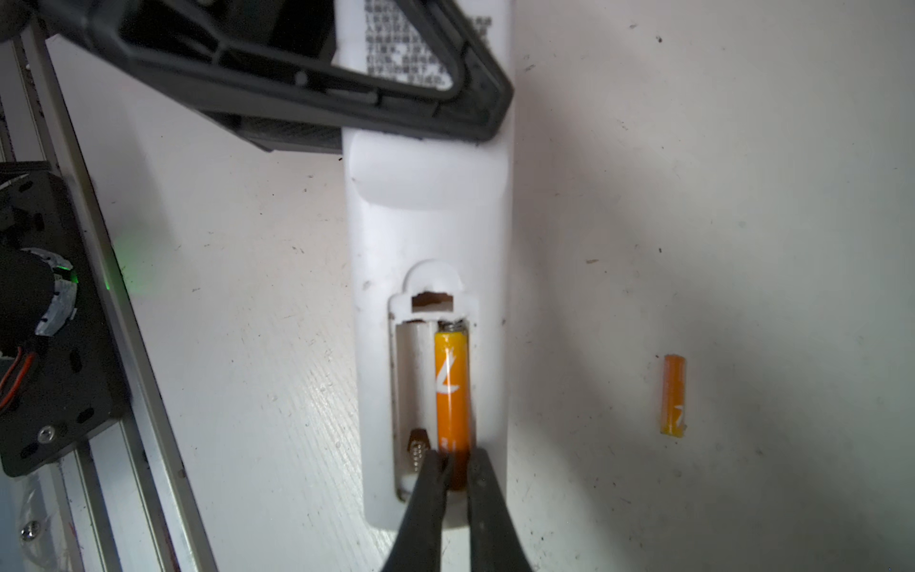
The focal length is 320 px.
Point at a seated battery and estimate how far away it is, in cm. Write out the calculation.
Location: (452, 396)
Opposite edges: (450, 322), (456, 490)
Size in the image = √((456 − 450)² + (490 − 322)²) = 168 px
Physical size ≈ 4.6 cm
Depth = focal length × physical size ÷ size in the image = 320 × 4.6 ÷ 168 = 8.8 cm
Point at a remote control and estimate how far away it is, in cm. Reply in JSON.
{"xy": [425, 208], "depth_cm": 8.8}
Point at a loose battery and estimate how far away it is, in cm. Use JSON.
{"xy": [673, 396], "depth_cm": 18.6}
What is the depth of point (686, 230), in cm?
22.0
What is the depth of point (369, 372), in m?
0.09
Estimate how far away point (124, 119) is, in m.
0.27
